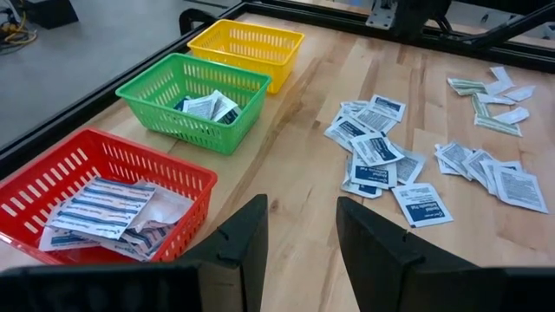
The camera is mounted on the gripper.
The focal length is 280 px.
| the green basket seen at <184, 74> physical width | 16 centimeters |
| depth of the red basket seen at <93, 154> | 28 centimeters |
